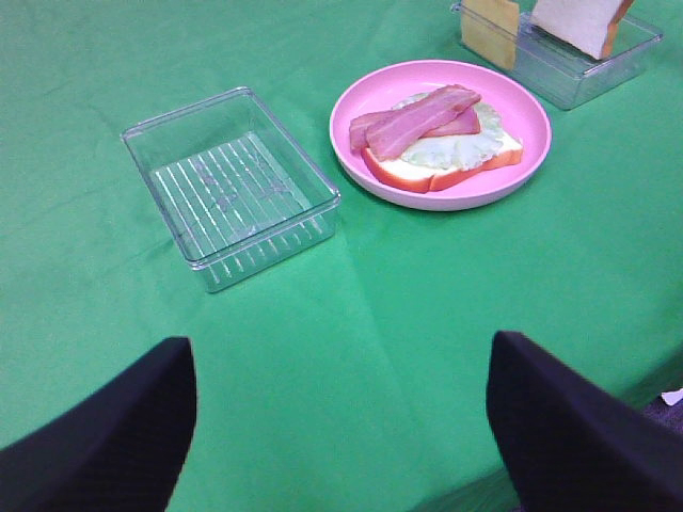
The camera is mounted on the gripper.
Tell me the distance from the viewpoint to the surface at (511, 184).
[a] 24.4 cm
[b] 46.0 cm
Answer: b
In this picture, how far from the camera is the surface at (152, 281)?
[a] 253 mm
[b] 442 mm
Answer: b
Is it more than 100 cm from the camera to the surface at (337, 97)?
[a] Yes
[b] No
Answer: b
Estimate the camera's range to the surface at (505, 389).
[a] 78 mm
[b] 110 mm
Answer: b
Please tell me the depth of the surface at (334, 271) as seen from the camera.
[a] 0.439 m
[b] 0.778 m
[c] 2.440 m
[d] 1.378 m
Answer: a
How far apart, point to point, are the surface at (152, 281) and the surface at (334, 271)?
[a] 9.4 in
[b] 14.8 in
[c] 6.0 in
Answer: c
